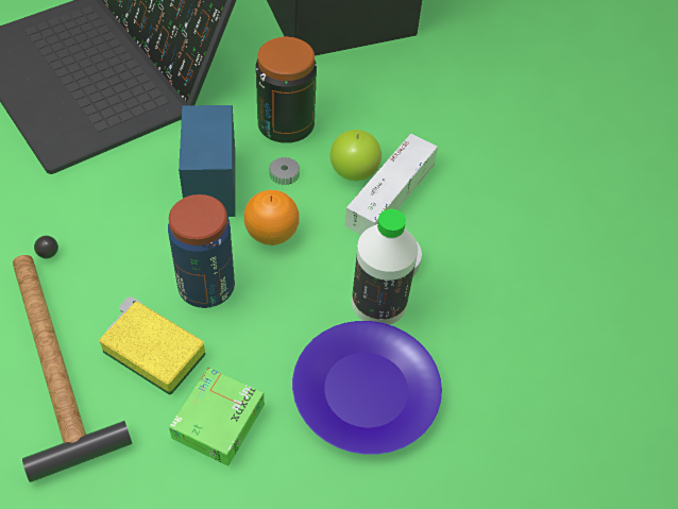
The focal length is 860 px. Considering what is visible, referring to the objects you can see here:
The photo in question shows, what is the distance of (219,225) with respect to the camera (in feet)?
3.12

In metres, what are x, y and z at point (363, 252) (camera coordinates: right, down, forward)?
(0.028, -0.002, 0.965)

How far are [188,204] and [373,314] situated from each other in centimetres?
25.3

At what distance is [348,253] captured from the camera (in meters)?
1.11

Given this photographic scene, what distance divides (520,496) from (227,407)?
32.8cm

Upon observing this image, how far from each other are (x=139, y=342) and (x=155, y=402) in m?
0.07

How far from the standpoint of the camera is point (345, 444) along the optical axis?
0.94 meters

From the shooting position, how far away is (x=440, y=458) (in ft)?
3.11

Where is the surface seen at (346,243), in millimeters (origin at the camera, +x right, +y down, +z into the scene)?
(10, -14, 1121)

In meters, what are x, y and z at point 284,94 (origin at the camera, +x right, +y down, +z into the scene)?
(-0.073, -0.213, 1.142)

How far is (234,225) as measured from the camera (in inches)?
44.46

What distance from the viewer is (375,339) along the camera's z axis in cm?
102.3

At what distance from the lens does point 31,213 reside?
1.12m

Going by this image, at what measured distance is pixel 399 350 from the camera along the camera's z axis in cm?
101.6

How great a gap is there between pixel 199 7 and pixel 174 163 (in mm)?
218

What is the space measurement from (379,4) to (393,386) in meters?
0.61

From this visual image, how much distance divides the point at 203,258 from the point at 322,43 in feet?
1.66

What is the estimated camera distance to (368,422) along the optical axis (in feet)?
3.17
